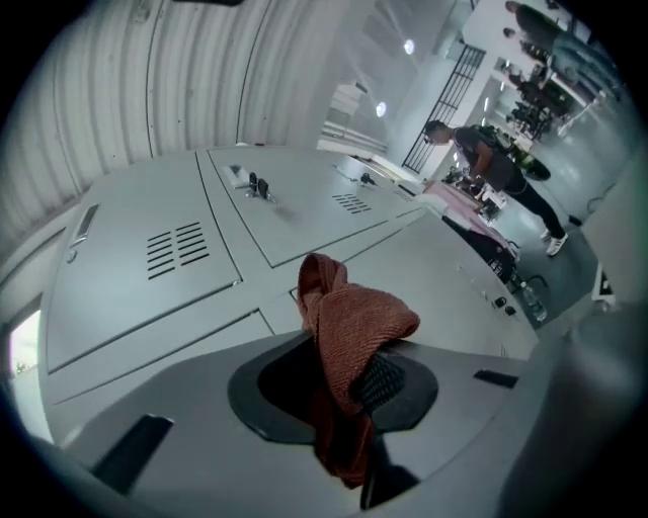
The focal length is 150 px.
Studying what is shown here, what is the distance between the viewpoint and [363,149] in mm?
4177

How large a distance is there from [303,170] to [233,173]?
0.166 metres

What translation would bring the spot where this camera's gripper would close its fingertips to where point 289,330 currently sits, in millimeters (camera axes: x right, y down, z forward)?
(-38, 5, 5)

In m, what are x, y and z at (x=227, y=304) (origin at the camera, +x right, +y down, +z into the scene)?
(-0.081, 0.038, 0.111)

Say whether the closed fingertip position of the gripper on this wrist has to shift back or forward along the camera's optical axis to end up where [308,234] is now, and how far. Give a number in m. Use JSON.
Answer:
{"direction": "forward", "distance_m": 0.086}

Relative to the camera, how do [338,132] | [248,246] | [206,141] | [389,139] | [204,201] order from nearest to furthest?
[248,246], [204,201], [206,141], [338,132], [389,139]

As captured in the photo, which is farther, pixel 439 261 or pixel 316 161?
pixel 316 161

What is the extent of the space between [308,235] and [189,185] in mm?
222

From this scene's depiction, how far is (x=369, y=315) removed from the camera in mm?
75

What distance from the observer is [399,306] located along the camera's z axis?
7.9 cm

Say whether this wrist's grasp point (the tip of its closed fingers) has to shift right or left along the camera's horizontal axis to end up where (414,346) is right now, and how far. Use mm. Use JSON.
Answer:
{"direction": "right", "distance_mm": 37}

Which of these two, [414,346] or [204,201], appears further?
[204,201]

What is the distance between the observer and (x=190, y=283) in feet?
0.355

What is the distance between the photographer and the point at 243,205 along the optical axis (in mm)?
195

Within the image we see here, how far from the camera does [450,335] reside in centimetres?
15.6

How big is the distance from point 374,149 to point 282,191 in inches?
223.43

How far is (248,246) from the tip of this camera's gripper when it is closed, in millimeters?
121

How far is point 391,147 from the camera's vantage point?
14.639 ft

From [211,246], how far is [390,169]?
5916 mm

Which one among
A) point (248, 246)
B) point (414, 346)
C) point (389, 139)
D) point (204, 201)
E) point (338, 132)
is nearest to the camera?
point (414, 346)

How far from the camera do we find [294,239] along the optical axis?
0.598 ft

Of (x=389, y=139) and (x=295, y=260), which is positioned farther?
(x=389, y=139)

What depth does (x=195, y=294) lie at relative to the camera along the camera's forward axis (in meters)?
0.105

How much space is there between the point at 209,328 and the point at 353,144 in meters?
5.167

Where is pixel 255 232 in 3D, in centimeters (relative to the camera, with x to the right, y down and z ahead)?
(-8.3, -3.0, 17.1)

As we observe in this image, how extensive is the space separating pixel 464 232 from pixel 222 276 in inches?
54.18

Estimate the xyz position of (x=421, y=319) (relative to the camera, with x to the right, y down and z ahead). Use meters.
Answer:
(0.117, 0.075, 0.162)
